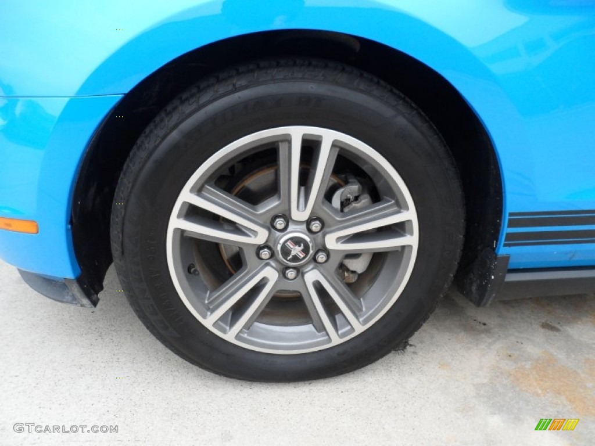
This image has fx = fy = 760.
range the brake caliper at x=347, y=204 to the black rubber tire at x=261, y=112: 0.30 m
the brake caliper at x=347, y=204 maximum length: 0.22 m
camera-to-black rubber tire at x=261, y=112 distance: 1.38 m
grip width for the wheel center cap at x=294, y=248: 0.07 m
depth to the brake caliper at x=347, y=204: 1.57 m
